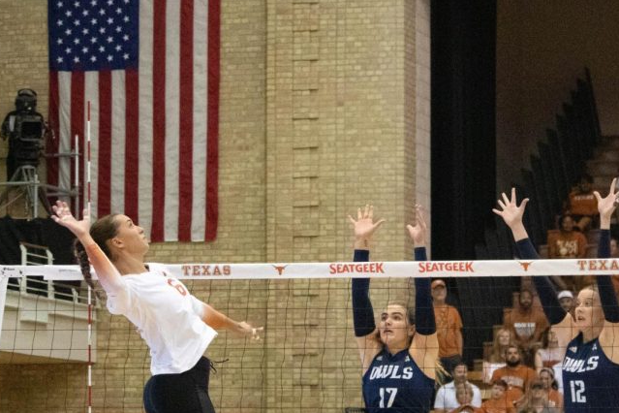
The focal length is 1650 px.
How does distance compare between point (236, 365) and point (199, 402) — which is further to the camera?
point (236, 365)

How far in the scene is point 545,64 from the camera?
95.1ft

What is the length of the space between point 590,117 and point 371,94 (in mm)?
7651

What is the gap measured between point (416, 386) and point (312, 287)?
34.5 ft

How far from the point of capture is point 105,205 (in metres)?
22.5

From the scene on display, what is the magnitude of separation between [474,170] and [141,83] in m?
5.13

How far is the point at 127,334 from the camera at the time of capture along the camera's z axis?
2214 cm

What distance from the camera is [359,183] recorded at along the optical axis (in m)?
21.6

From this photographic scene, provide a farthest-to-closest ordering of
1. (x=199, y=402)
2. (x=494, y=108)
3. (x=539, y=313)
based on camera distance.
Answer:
(x=494, y=108) > (x=539, y=313) > (x=199, y=402)

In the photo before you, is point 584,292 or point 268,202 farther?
point 268,202

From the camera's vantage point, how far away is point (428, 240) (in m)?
22.8

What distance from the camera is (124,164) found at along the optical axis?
73.9ft

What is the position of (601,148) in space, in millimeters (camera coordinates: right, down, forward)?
(5009, -991, 28250)

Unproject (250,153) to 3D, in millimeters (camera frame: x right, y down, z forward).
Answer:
(-795, -710, 22263)

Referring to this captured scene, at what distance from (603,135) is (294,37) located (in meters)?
8.41

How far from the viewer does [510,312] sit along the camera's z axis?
21.4 m

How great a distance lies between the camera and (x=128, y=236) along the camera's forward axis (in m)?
8.72

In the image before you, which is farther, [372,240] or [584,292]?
[372,240]

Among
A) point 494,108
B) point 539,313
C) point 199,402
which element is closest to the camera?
point 199,402

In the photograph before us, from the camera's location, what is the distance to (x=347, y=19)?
21884mm

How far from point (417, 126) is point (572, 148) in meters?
5.65

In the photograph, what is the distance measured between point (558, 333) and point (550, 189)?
12.4 m

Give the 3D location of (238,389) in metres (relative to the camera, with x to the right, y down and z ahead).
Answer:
(-0.93, 2.40, 21.60)
